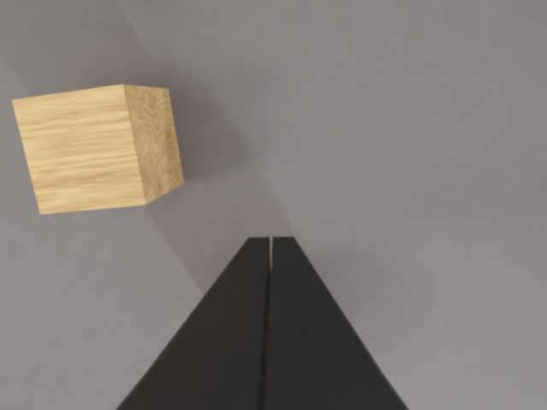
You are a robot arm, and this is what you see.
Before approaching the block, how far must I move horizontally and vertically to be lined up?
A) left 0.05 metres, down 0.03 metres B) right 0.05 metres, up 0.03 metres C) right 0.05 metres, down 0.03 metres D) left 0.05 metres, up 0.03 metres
D) left 0.05 metres, up 0.03 metres
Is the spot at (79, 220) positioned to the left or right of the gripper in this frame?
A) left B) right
A) left
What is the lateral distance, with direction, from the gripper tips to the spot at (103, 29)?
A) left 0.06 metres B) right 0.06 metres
A) left 0.06 metres
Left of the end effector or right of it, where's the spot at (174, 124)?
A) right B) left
B) left
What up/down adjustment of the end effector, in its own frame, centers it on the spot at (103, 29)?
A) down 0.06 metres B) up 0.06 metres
B) up 0.06 metres
